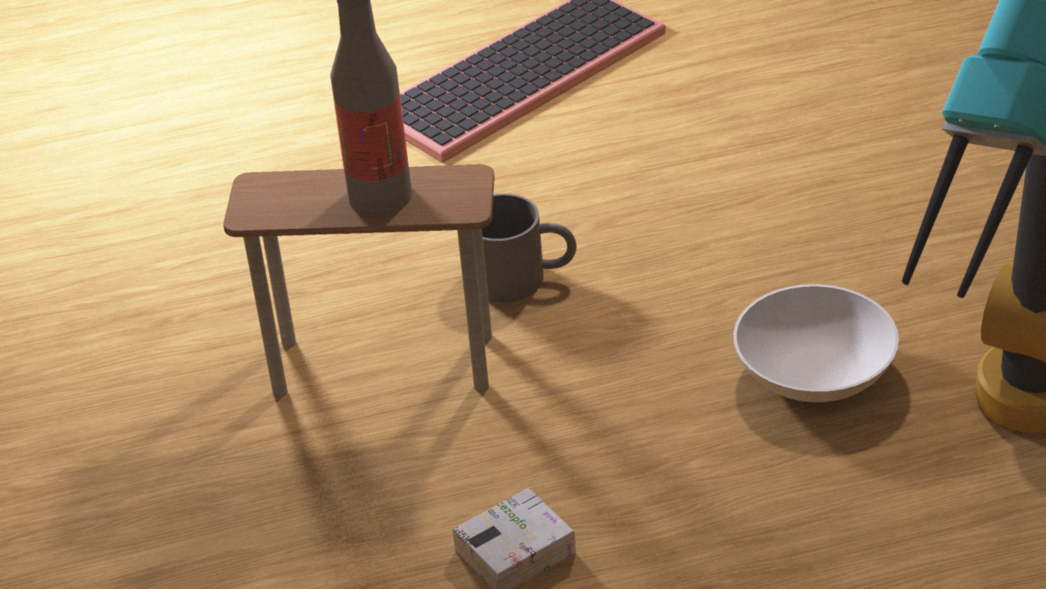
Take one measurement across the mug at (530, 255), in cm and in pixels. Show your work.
Real size ≈ 9.6 cm
Endpoints: (525, 198), (534, 291)
Size in pixels = sqrt((534 - 525)^2 + (291 - 198)^2) = 93 px
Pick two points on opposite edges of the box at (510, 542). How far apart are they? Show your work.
Real size ≈ 9.0 cm
Endpoints: (470, 565), (557, 516)
Size in pixels = sqrt((557 - 470)^2 + (565 - 516)^2) = 100 px
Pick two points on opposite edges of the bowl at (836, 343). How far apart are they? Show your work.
Real size ≈ 15.7 cm
Endpoints: (734, 343), (897, 343)
Size in pixels = 897 - 734 = 163 px
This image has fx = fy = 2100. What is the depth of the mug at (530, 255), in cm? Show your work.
Depth = focal length * real size / size in pixels = 2100 * 9.6 / 93 = 216.8 cm
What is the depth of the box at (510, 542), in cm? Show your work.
Depth = focal length * real size / size in pixels = 2100 * 9.0 / 100 = 189.0 cm
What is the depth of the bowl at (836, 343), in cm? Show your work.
Depth = focal length * real size / size in pixels = 2100 * 15.7 / 163 = 202.3 cm
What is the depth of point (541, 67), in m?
2.460
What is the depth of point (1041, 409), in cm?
193.7
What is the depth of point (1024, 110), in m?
1.536
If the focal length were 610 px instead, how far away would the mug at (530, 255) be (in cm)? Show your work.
Depth = focal length * real size / size in pixels = 610 * 9.6 / 93 = 63.0 cm
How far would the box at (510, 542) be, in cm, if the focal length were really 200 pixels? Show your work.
Depth = focal length * real size / size in pixels = 200 * 9.0 / 100 = 18.0 cm
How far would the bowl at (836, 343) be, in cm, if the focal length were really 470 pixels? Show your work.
Depth = focal length * real size / size in pixels = 470 * 15.7 / 163 = 45.3 cm
